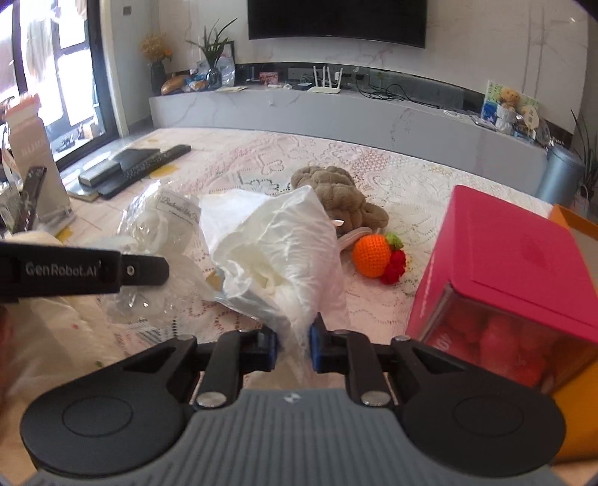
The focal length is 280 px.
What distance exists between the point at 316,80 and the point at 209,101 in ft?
2.637

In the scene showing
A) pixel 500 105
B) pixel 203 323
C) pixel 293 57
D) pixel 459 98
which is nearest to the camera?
pixel 203 323

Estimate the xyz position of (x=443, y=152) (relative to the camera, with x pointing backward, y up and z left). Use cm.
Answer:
(-139.1, 58.6, -86.7)

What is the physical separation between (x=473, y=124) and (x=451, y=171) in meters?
1.200

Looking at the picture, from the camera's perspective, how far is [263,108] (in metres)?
1.697

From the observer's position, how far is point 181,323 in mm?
228

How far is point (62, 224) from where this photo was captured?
348mm

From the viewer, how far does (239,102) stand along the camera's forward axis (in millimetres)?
1730

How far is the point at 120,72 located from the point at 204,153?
2.286m

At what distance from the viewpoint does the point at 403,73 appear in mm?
1404

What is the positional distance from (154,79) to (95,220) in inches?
91.51

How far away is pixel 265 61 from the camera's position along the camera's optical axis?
169.5 cm

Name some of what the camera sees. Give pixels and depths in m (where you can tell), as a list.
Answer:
- orange crocheted fruit (372,255): 0.246 m
- orange tray (575,422)
- pink box (523,261): 0.115 m
- crumpled white plastic bag (276,247)
- brown plush toy (336,194): 0.258 m

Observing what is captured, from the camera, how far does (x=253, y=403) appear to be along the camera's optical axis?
5.5 cm

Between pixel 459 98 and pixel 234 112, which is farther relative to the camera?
pixel 234 112

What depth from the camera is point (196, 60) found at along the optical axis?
182.5 centimetres

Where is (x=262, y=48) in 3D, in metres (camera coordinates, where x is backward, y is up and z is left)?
(-1.625, 1.482, 0.235)

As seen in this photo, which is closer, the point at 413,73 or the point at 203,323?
the point at 203,323
